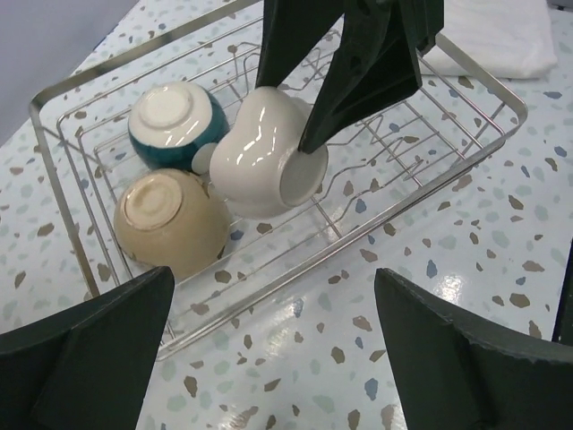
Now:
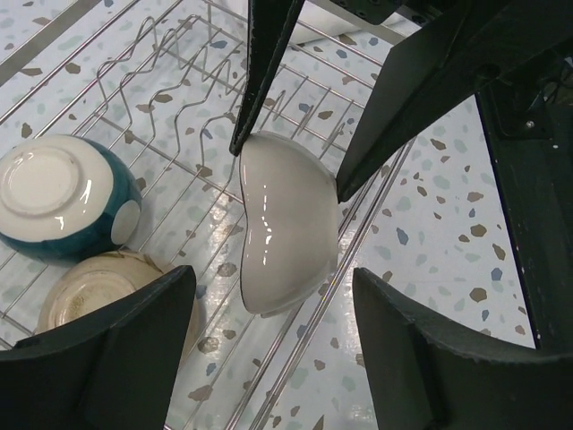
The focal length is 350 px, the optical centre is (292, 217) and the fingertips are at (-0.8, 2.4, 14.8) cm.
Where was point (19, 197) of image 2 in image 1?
[148, 111]
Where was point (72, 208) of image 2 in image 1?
[174, 130]
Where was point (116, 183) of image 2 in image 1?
[211, 127]
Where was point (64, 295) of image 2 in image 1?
[141, 180]
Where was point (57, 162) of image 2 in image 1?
[180, 97]
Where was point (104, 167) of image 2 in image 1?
[207, 112]
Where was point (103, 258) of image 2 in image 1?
[177, 170]
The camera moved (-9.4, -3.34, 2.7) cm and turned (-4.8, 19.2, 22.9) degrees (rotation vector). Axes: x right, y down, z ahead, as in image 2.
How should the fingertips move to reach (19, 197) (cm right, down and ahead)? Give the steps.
Match in image 1: (148, 111)
Lens distortion: small
Corrected for the turn = (148, 111) rotated by (4.8, -19.2, -22.9) degrees = (-72, 158)
Shift in x = -72 - 19 = -91 px
Pixels from centre = -72 - 292 = -364 px
Depth = (focal length · move right - pixels from centre · move ahead) / shift = (350 · (-9.4) - (-364) · 2.7) / (-91) = (-3290 - (-982.8)) / (-91) = -2307.2 / (-91) = 25.4 cm
Right of the camera ≈ -20.1 cm
Down from the camera ≈ -1.5 cm
From the fingertips = (right, down, depth) - fingertips = (-20.1, -1.5, 25.4) - (-0.8, 2.4, 14.8) = (-19.3, -3.9, 10.6) cm
Is that point where the fingertips would close? no
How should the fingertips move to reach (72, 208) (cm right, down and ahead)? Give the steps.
Match in image 1: (174, 130)
Lens distortion: small
Corrected for the turn = (174, 130) rotated by (4.8, -19.2, -22.9) degrees = (-22, 169)
Shift in x = -22 - 72 = -94 px
Pixels from centre = -22 - 292 = -314 px
Depth = (focal length · move right - pixels from centre · move ahead) / shift = (350 · (-9.4) - (-314) · 2.7) / (-94) = (-3290 - (-847.8)) / (-94) = -2442.2 / (-94) = 26.0 cm
Right of the camera ≈ -16.6 cm
Down from the camera ≈ -0.7 cm
From the fingertips = (right, down, depth) - fingertips = (-16.6, -0.7, 26.0) - (-0.8, 2.4, 14.8) = (-15.8, -3.1, 11.2) cm
Is that point where the fingertips would close? no
